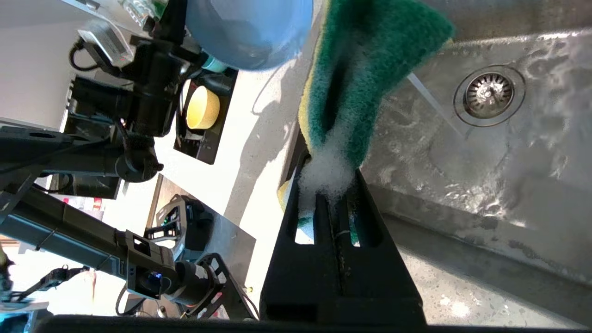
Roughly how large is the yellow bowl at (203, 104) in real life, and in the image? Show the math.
Actual size ~ 11.3 cm
Endpoints: (200, 129), (206, 88)
Size in the image = sqrt((206 - 200)**2 + (129 - 88)**2) = 41 px
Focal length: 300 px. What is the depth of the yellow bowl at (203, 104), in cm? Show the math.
Depth = focal length * actual size / size in the image = 300 * 11.3 / 41 = 82.7 cm
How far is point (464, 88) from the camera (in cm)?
57.1
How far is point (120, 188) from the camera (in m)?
1.413
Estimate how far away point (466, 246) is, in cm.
50.0
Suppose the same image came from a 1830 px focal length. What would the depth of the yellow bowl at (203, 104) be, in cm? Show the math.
Depth = focal length * actual size / size in the image = 1830 * 11.3 / 41 = 504.4 cm
